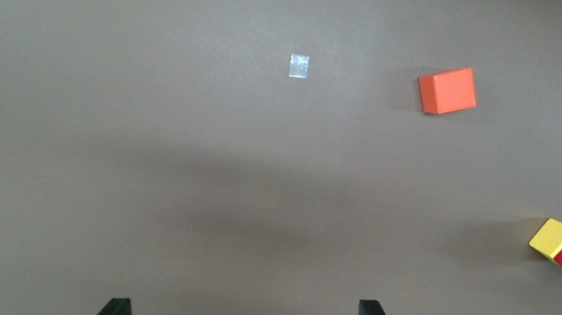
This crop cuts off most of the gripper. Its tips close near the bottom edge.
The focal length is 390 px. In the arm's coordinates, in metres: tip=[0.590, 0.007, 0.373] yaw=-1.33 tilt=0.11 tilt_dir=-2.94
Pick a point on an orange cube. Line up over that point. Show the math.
Orange cube: pixel (448, 91)
Spot straight below the gripper: (264, 154)
Error right in the image ≈ 0.233 m
Error up in the image ≈ 0.084 m
Image right, in the arm's axes = (cos(yaw), sin(yaw)) = (cos(-1.33), sin(-1.33)) = (0.238, -0.971)
Image up, in the arm's axes = (-sin(yaw), cos(yaw)) = (0.971, 0.238)
Move = error right × image right + error up × image up = 0.233 × (0.238, -0.971) + 0.084 × (0.971, 0.238) = (0.137, -0.206) m
New position = tip + move = (0.590, 0.007) + (0.137, -0.206) = (0.727, -0.199) m
Distance to move = √(0.137² + (-0.206)²) = 0.247 m
Lined up already (within 0.02 m)? 0.247 ≥ 0.02, so no
